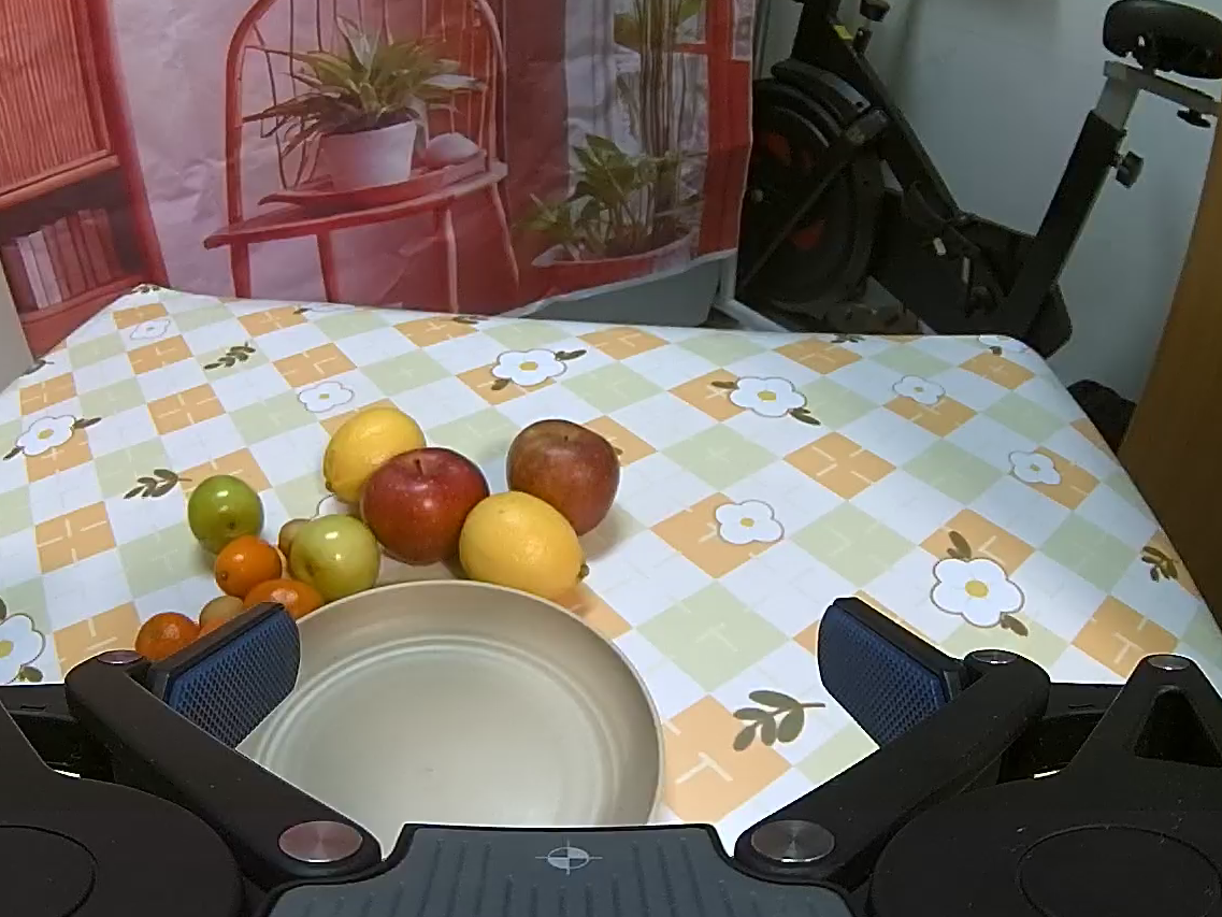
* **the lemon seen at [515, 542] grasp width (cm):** 6
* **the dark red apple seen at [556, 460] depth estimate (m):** 0.42
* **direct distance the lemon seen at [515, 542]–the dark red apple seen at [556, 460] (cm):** 6
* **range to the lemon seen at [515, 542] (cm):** 38
